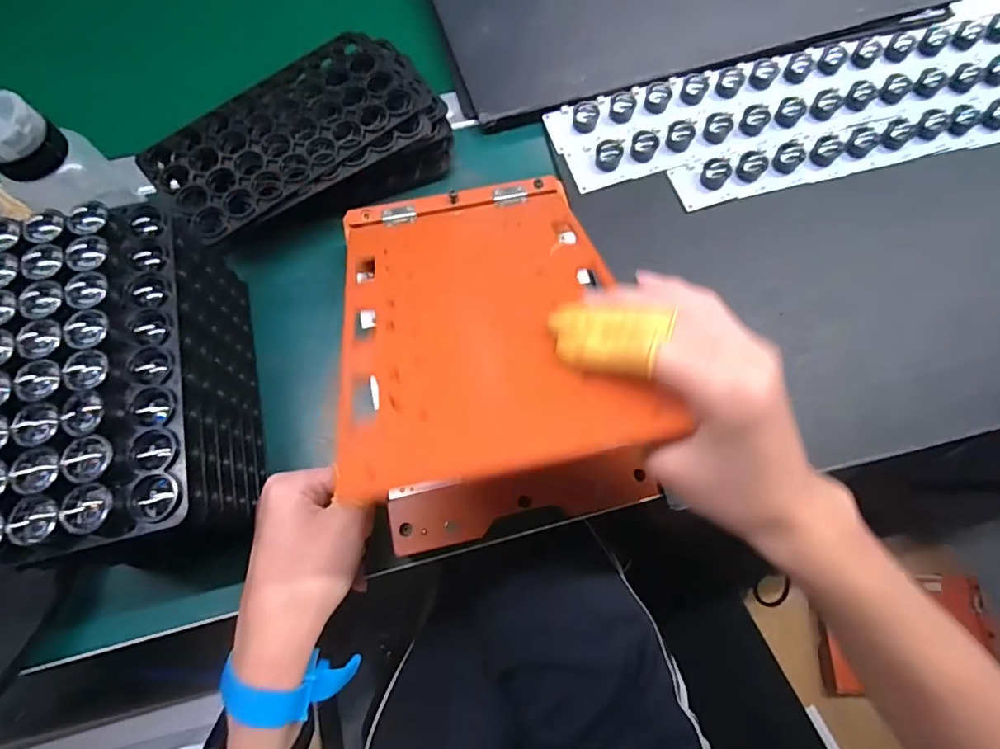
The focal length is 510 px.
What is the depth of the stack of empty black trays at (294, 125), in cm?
40.2
